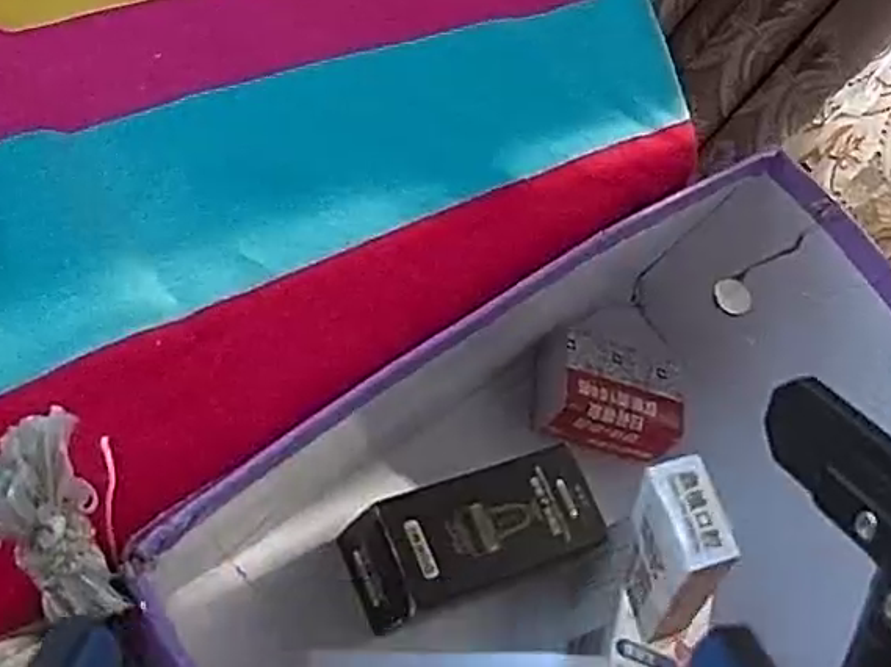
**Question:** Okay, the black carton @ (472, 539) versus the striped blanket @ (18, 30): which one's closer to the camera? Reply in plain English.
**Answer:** The striped blanket is closer to the camera.

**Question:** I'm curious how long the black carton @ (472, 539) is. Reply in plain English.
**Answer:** Around 0.090 m, longest side.

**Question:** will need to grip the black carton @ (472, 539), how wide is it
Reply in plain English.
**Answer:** Roughly 0.039 m.

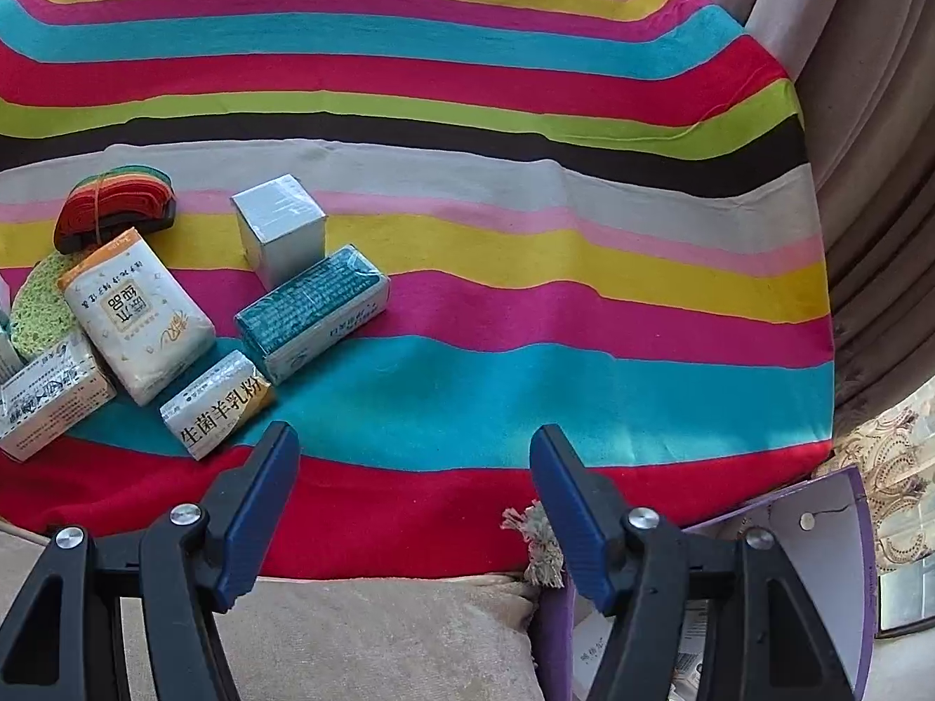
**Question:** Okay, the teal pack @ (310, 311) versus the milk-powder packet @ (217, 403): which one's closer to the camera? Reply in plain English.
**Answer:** The milk-powder packet is closer to the camera.

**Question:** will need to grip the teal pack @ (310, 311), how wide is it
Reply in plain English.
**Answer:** Roughly 0.036 m.

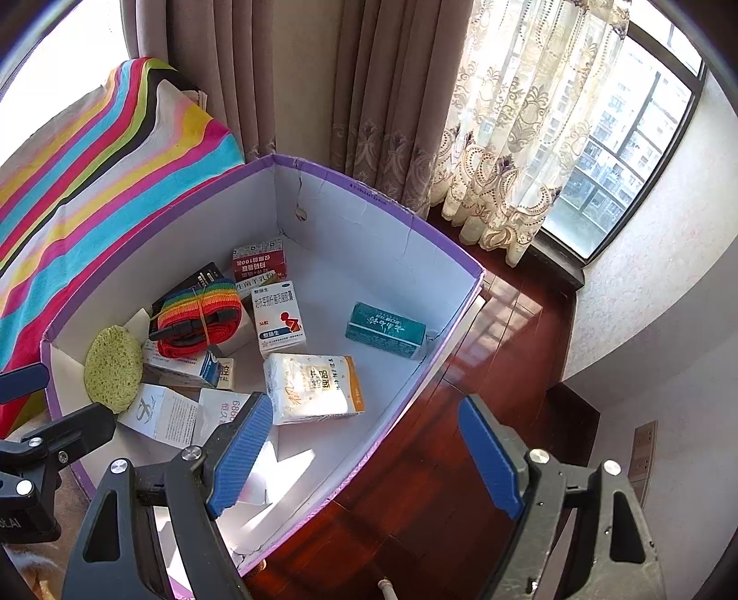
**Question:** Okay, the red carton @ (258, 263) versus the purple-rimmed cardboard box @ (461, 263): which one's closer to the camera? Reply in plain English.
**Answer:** The purple-rimmed cardboard box is closer to the camera.

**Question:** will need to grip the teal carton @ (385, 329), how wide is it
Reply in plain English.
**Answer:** Roughly 0.036 m.

